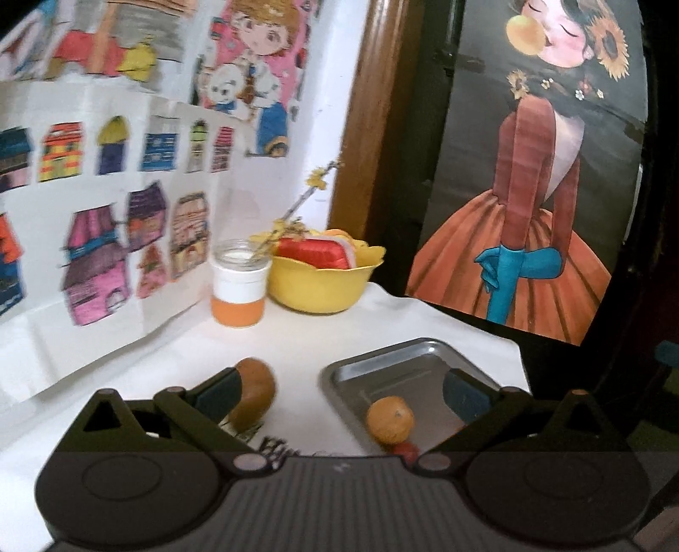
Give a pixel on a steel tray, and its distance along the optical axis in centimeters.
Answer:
[403,365], 41.1 centimeters

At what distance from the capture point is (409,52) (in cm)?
53.9

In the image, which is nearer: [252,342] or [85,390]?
[85,390]

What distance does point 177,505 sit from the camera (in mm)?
42

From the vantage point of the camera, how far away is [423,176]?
0.74m

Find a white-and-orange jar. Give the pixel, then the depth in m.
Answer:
(240, 293), 0.401 m

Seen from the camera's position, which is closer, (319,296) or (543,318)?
(319,296)

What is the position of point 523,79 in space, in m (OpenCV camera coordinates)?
(0.465, -0.558, 0.564)

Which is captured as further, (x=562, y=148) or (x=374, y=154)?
(x=562, y=148)

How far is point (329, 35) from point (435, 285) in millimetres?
679

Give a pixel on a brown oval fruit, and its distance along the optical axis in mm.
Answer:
(257, 393), 269 mm

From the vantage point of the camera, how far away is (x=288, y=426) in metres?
0.29

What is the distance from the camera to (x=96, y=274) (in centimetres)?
22.9

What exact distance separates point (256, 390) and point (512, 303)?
2.494ft

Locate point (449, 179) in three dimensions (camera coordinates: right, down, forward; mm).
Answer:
(268, -294, 724)

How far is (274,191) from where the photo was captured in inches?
20.68

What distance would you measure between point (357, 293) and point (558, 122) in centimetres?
70.1

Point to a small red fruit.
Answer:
(405, 451)

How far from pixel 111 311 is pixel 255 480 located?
11.75 inches

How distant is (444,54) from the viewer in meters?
0.60

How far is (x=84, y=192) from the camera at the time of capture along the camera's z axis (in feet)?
0.62
